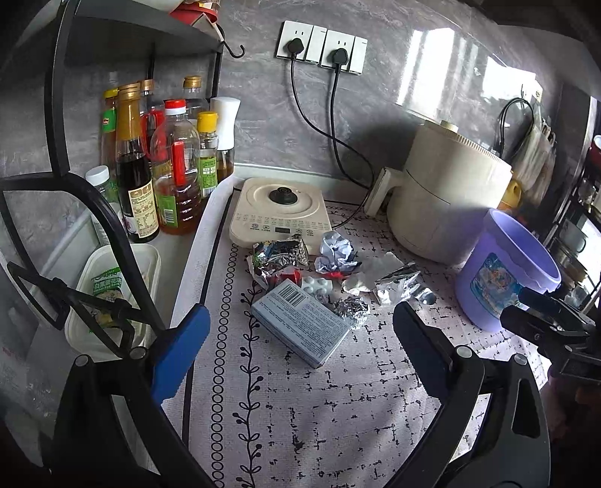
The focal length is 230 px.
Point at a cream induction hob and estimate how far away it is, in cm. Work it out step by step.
Pixel: (280, 211)
Edge pixels: (235, 210), (329, 220)
Span in the image = √((329 − 235)² + (220 − 210)²) = 95 px
Actual span ≈ 16.8 cm
Depth = focal length × actual span / span in the image = 230 × 16.8 / 95 = 40.7 cm
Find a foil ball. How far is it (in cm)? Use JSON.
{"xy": [352, 310], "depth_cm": 25.9}
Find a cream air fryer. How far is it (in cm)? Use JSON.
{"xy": [446, 195], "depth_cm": 33.5}
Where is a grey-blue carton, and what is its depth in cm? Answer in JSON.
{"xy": [300, 321], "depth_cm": 24.9}
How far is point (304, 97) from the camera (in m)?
0.41
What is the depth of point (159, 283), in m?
0.27
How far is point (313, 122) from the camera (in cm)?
44.7
